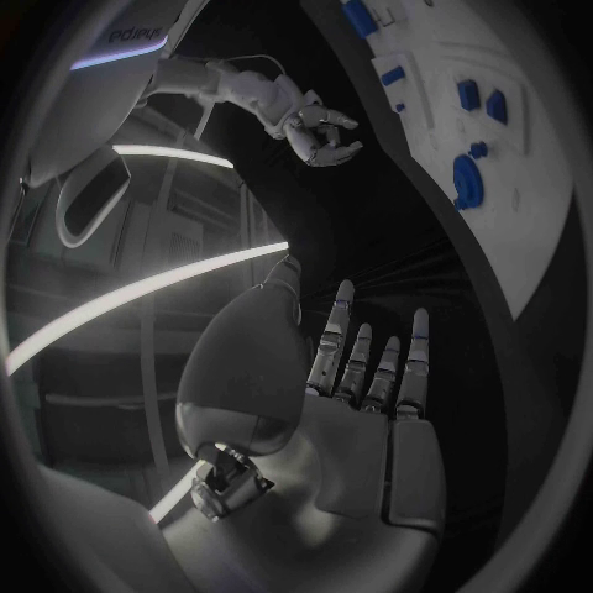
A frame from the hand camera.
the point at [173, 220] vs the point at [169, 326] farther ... the point at [173, 220]
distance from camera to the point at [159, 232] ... 1.95 m
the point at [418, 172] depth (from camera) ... 0.30 m
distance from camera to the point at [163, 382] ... 1.54 m
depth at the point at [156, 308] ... 1.63 m
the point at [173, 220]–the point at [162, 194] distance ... 0.43 m
